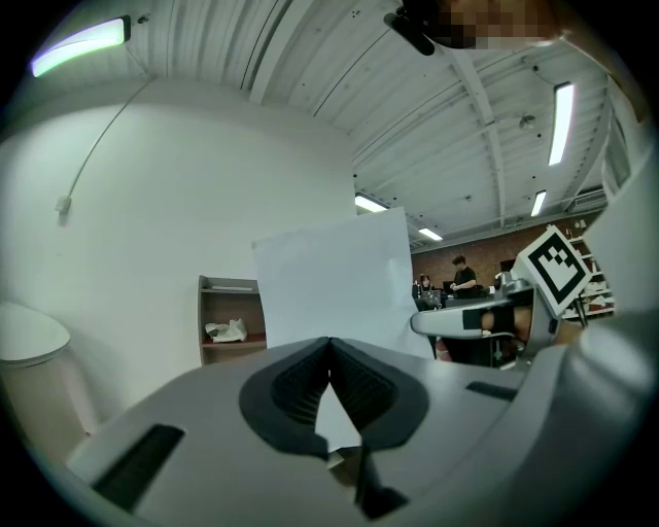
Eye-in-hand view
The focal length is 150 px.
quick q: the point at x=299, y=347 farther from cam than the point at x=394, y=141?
nope

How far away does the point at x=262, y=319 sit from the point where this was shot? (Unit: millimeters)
718

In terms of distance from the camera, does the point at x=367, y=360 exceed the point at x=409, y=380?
yep

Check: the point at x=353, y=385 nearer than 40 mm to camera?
nope

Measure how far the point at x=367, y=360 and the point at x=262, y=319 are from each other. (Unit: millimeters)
774

